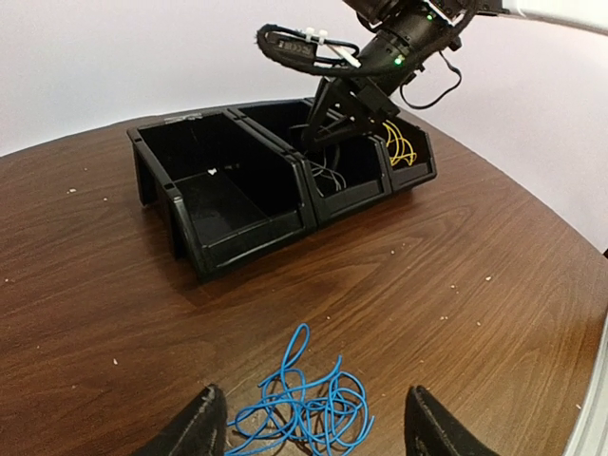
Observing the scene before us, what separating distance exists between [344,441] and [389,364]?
75mm

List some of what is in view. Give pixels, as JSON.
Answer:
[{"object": "dark grey cable", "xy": [328, 171]}, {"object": "yellow cable", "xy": [399, 144]}, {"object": "blue cable", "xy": [304, 409]}]

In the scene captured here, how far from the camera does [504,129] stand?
23.77 inches

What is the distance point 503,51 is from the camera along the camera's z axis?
0.540 meters

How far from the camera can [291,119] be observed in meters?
0.412

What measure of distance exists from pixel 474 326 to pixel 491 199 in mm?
299

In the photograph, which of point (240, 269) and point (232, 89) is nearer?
point (240, 269)

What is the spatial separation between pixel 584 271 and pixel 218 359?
1.827 ft

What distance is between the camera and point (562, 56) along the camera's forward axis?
1.437 feet

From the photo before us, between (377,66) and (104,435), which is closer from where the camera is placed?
(104,435)

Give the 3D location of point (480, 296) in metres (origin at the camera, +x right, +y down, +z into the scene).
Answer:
(0.183, 0.064, 0.311)

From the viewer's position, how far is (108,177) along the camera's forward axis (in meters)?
0.339

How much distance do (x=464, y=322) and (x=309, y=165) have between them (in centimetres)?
21.2

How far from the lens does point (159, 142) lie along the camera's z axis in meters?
0.305

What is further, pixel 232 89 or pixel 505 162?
pixel 505 162

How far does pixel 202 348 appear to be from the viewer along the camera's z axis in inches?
8.52

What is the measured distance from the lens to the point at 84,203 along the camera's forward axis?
29.7 centimetres

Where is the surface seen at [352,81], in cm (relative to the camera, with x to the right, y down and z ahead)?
(3.8, -14.7, 27.5)
